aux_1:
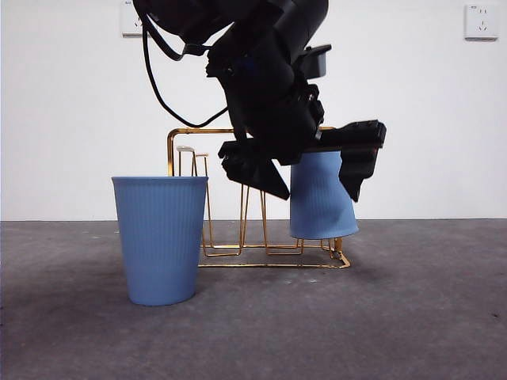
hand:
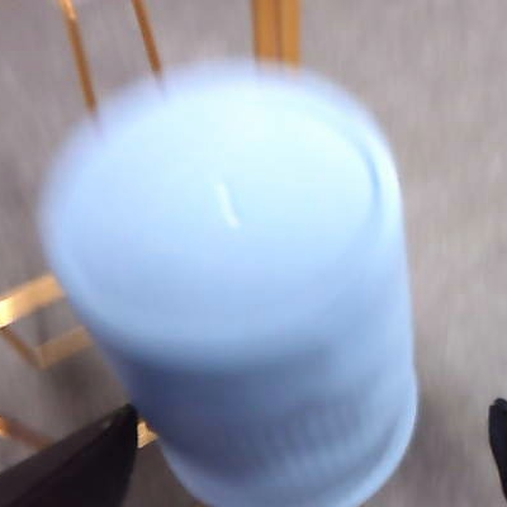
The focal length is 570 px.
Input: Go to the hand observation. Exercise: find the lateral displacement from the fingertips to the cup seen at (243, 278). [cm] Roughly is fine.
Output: left: 1 cm
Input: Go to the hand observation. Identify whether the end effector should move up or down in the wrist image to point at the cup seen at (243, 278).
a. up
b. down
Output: a.
